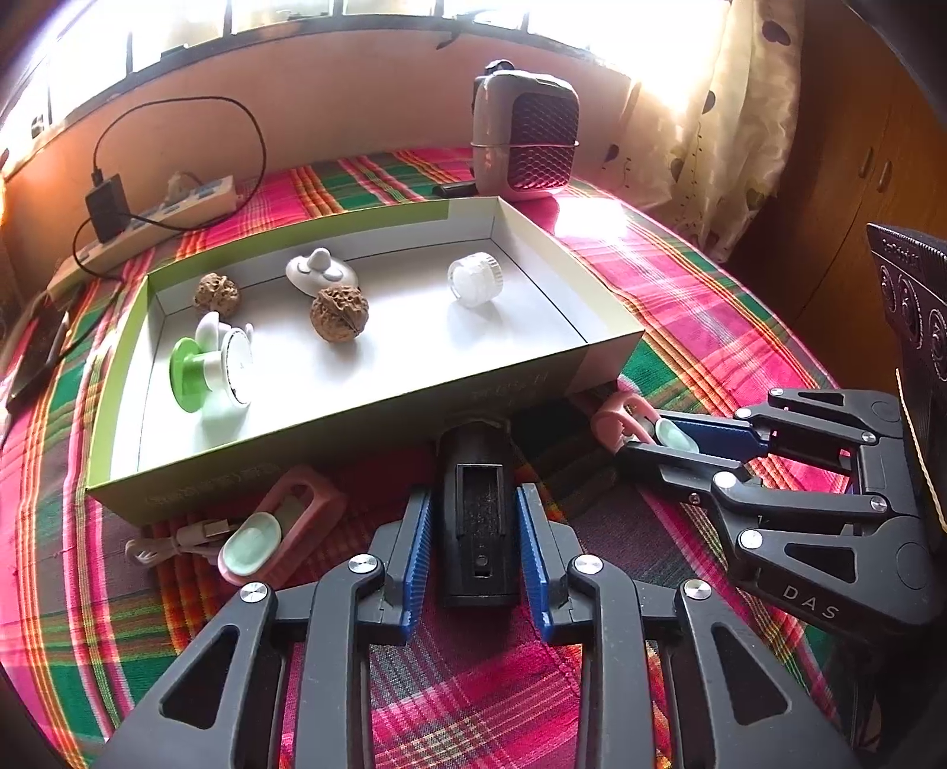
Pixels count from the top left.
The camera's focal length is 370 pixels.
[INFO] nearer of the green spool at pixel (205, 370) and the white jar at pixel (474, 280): the green spool
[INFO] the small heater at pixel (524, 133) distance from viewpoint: 24.7 centimetres
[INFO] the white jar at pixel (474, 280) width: 3.0 centimetres
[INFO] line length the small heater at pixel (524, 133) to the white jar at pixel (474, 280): 18.2 centimetres
